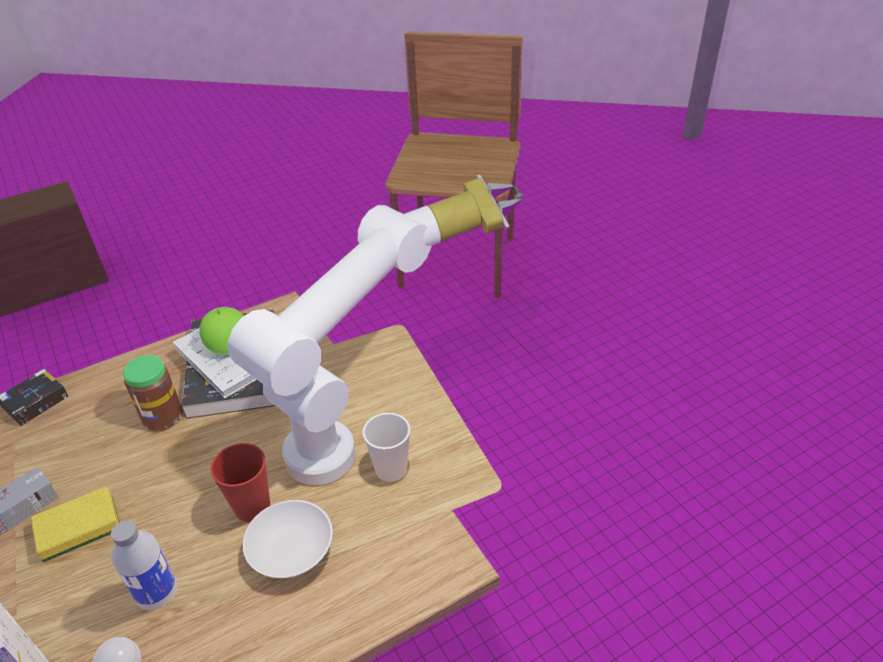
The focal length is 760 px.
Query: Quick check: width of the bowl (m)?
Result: 0.124m
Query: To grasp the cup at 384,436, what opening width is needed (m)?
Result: 0.060m
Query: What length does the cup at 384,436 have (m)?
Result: 0.105m
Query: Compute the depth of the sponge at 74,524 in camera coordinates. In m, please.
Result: 1.110m
